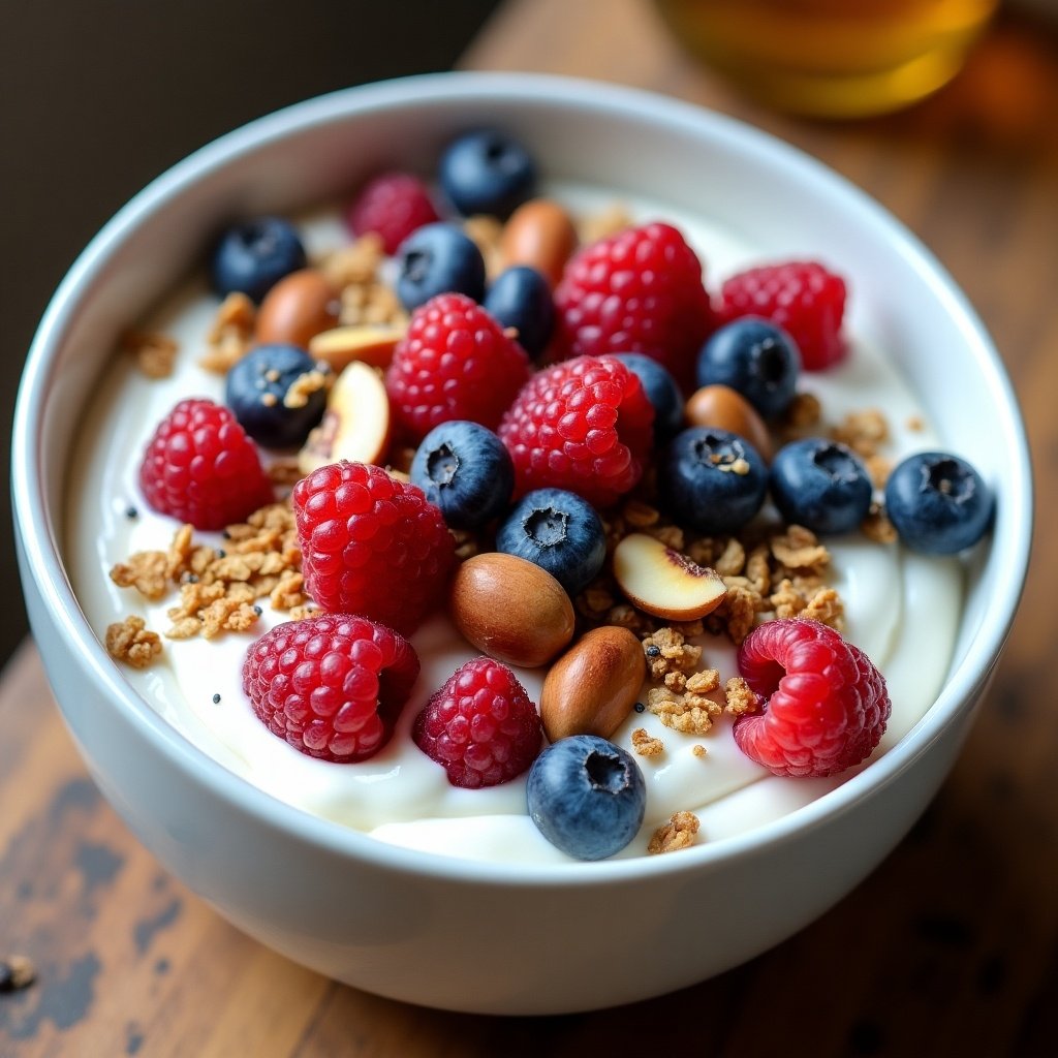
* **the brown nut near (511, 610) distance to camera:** 27.3 cm
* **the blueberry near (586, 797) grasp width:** 1.5 cm
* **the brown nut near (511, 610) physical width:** 1.3 cm
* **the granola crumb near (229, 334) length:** 1.3 cm
